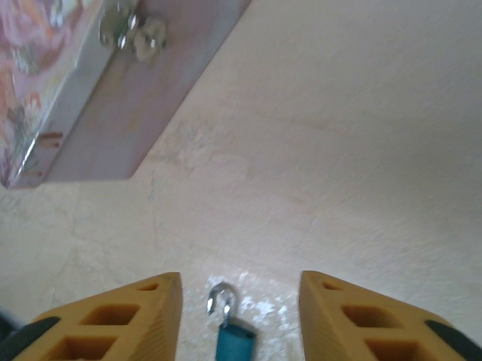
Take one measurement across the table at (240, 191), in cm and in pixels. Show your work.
Actual size ≈ 19.3 cm
Endpoints: (240, 19), (240, 317)
Size in the image = 317 - 19 = 298 px
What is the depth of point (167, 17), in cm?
15.2
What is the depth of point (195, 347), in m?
0.217
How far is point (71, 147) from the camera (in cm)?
17.7
